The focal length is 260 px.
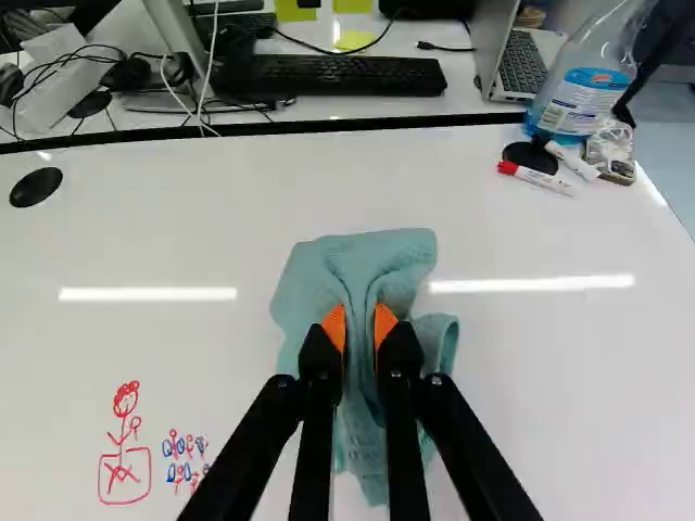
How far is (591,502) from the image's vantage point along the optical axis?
0.225 m

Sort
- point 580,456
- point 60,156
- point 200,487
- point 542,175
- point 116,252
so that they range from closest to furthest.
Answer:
point 200,487 < point 580,456 < point 116,252 < point 542,175 < point 60,156

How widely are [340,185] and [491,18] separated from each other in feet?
1.412

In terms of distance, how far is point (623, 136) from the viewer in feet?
1.442

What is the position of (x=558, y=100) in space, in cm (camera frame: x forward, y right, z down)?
(39.0, 31.2, -26.2)

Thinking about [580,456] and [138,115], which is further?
[138,115]

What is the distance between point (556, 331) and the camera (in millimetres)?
299

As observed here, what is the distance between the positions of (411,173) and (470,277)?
0.196m

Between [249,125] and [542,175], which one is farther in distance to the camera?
[249,125]

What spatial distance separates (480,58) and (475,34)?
101mm

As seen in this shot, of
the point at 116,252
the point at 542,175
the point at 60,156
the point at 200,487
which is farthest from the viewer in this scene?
the point at 60,156

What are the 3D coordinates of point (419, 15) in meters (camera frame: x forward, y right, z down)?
(0.640, 0.160, -0.642)

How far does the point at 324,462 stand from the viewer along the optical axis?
0.090m

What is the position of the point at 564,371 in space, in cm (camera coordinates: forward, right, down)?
(27.8, 22.7, 11.1)

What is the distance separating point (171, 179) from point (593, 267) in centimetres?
63.2

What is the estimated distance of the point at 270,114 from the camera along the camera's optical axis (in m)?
0.480

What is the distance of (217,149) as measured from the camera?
17.54 inches

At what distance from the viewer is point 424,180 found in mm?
411

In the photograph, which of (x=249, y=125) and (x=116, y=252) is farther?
(x=249, y=125)

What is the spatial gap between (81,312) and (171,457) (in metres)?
0.219

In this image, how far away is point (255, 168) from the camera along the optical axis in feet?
1.392

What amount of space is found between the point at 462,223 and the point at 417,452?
33.6cm

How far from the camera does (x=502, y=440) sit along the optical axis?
250 mm
